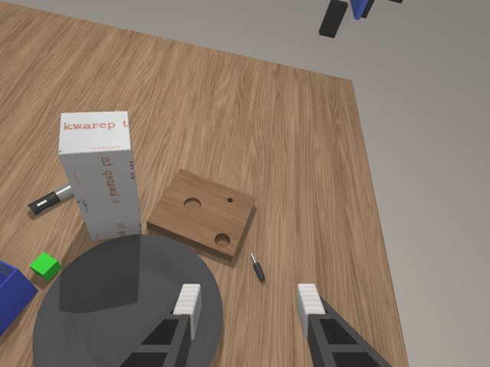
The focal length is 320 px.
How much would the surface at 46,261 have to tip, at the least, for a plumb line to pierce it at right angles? Roughly 0 degrees
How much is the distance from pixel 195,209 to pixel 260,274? Roughly 14 centimeters
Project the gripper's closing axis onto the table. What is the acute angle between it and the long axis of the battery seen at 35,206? Roughly 48 degrees
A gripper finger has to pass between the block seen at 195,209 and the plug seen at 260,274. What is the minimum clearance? Roughly 2 centimeters
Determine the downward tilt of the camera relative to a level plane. Roughly 52 degrees
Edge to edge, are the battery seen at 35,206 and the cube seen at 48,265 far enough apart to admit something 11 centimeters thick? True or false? False
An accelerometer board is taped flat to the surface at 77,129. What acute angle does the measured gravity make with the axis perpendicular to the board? Roughly 0 degrees
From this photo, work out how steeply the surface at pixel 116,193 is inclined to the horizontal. Roughly 90 degrees
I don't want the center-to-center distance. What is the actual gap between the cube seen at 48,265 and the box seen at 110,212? Roughly 5 centimeters
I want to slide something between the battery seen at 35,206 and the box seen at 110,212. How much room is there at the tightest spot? Roughly 3 centimeters
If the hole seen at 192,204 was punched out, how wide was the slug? Roughly 3 centimeters
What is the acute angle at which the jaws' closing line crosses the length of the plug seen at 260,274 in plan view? Roughly 67 degrees
